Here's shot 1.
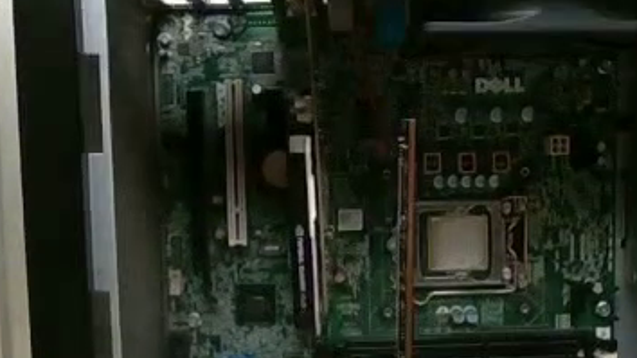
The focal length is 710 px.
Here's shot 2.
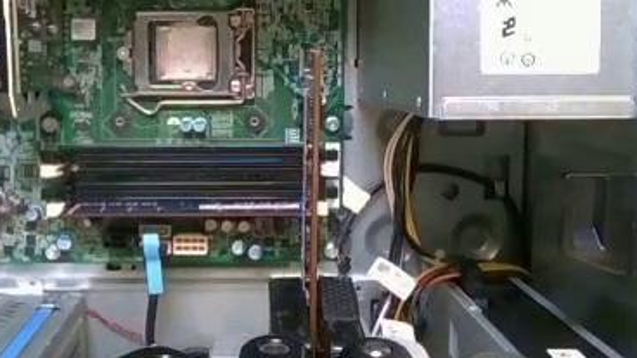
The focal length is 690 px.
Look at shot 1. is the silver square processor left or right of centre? right
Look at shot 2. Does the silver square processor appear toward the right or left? left
